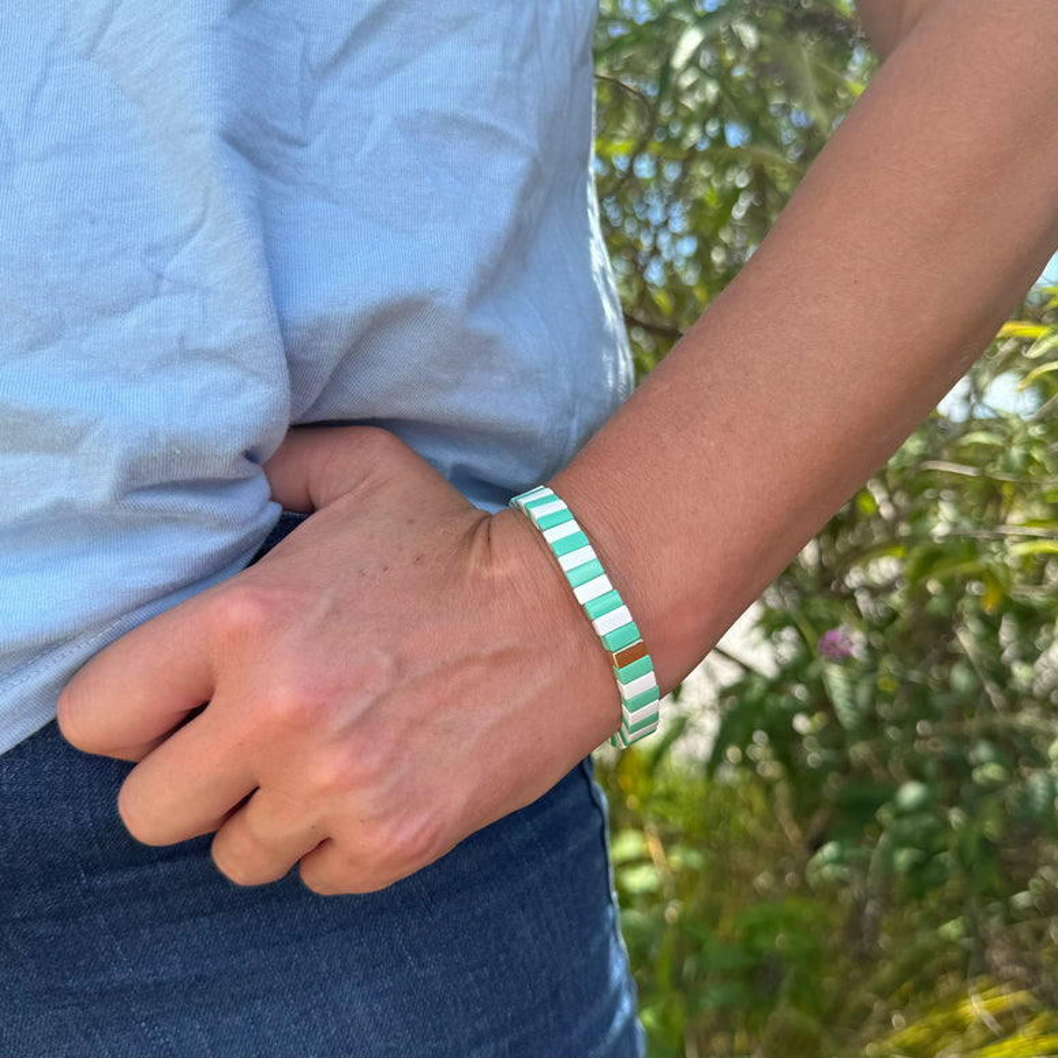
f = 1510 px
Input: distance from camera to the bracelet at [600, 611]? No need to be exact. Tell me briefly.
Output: Close to 335 millimeters.
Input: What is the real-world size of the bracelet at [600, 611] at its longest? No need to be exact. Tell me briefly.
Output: Approximately 60 millimeters.
